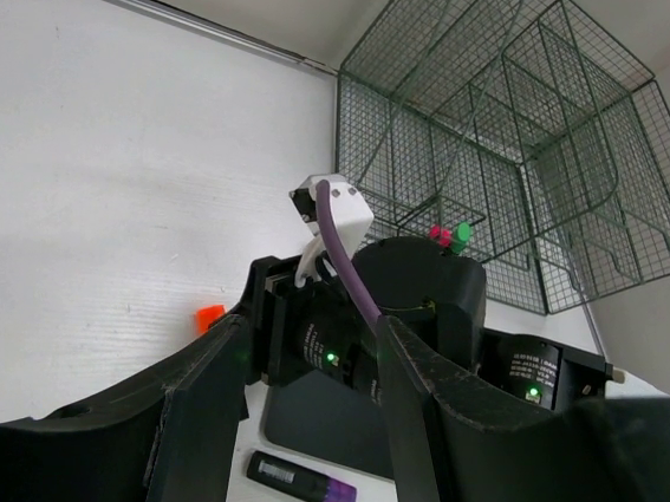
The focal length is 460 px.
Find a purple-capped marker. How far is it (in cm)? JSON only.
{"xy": [303, 482], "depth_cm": 39.6}
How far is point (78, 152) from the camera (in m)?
0.42
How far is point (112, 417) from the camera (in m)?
0.07
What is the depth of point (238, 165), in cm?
51.3
